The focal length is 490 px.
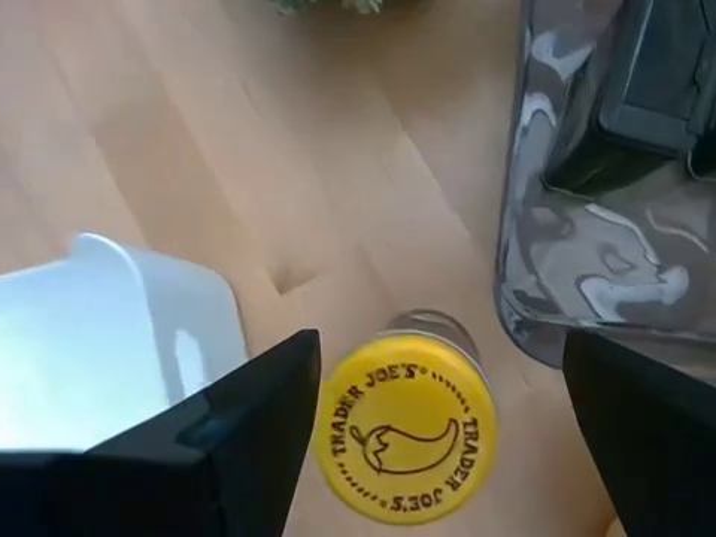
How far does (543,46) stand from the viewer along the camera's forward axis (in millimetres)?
220

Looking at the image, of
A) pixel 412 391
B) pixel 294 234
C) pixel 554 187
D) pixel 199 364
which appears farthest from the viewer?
pixel 294 234

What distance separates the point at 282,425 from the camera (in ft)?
0.212

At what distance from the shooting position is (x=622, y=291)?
0.209 meters

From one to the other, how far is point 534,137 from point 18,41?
282 mm

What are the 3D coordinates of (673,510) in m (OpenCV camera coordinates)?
(0.044, 0.034, 0.064)

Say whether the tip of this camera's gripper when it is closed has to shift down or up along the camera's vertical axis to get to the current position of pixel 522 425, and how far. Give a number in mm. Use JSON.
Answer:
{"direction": "down", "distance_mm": 55}

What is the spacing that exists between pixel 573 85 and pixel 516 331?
11.4 centimetres

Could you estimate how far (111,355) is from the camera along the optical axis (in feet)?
0.843

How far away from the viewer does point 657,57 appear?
5.25 inches

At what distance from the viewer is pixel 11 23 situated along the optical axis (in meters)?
0.284

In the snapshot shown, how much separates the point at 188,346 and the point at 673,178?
21.8 centimetres

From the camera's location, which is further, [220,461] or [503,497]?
[503,497]

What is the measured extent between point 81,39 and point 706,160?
0.317 m

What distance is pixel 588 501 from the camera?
209mm

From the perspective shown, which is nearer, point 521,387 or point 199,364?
point 199,364

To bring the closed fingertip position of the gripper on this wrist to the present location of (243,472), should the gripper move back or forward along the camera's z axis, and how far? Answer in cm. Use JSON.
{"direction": "back", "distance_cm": 5.4}

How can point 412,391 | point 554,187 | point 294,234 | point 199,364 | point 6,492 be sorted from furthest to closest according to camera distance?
point 294,234, point 554,187, point 199,364, point 412,391, point 6,492

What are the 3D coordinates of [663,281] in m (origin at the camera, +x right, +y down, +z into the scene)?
(0.138, 0.006, 0.206)

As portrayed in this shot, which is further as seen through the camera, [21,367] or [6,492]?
[21,367]

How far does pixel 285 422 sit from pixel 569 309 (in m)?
0.183

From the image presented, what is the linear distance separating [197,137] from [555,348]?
206 mm

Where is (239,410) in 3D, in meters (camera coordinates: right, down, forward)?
(-0.016, 0.020, 0.069)

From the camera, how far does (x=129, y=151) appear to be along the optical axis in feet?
0.871

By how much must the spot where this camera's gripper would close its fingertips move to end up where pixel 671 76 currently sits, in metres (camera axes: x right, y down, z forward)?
(0.071, -0.075, 0.025)

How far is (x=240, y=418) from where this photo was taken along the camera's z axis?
2.63 inches

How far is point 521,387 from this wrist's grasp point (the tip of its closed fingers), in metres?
0.128
